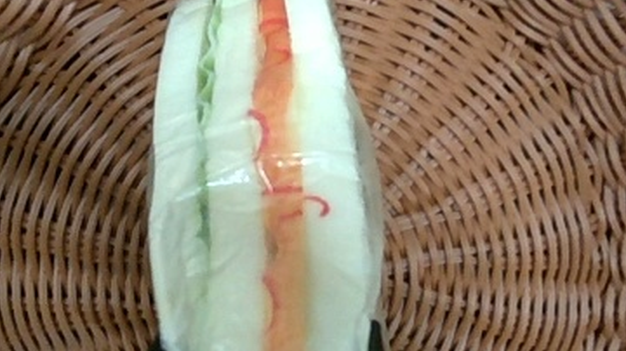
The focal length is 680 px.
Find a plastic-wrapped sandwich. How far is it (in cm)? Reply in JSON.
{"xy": [268, 204], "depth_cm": 14.3}
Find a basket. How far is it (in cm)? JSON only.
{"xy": [595, 235], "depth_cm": 23.3}
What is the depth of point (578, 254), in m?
0.229
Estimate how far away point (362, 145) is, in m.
0.161
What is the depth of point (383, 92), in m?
0.223
